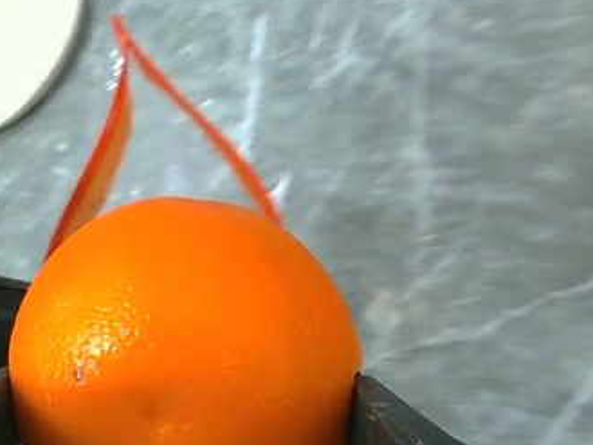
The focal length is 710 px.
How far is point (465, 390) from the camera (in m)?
0.401
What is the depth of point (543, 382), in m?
0.385
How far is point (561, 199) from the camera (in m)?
0.391
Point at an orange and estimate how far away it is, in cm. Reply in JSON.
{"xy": [186, 350], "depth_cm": 12.4}
